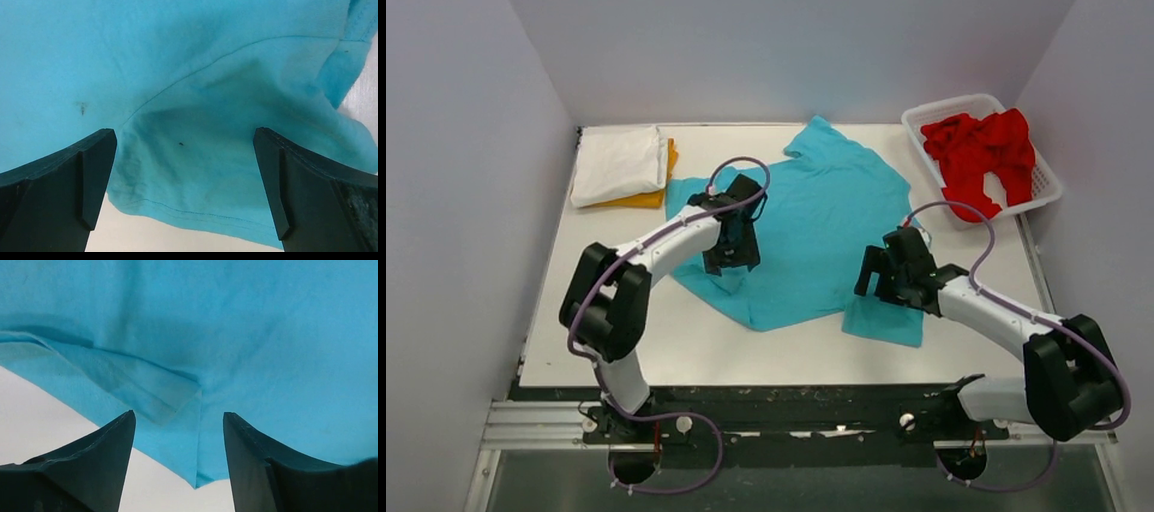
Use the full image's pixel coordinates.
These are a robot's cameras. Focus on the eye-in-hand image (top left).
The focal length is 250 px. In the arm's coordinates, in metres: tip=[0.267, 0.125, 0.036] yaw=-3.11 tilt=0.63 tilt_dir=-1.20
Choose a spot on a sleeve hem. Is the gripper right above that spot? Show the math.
Sleeve hem: pixel (199, 221)
Where the gripper would land: (193, 122)
Error right in the picture ≈ 0.002 m
Error up in the picture ≈ -0.084 m
Picture right, in the arm's axes = (cos(yaw), sin(yaw)) = (cos(-3.11), sin(-3.11)) = (-1.000, -0.032)
Picture up, in the arm's axes = (-sin(yaw), cos(yaw)) = (0.032, -1.000)
Move = error right * picture right + error up * picture up = 0.002 * (-1.000, -0.032) + (-0.084) * (0.032, -1.000) = (-0.005, 0.084) m
Target = tip + move = (0.267, 0.125) + (-0.005, 0.084) = (0.262, 0.209) m
Distance to move = sqrt((-0.005)^2 + 0.084^2) = 0.084 m
Lined up (within 0.02 m)? 0.084 >= 0.02, so no
